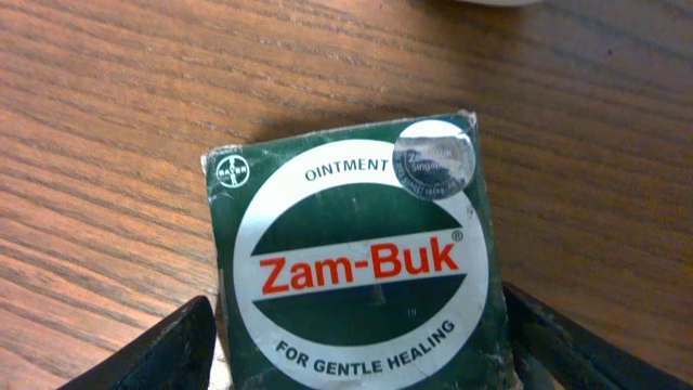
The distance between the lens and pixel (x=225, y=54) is 10.6 cm.
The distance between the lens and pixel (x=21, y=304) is 10.5 cm.
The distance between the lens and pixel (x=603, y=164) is 9.8 cm.
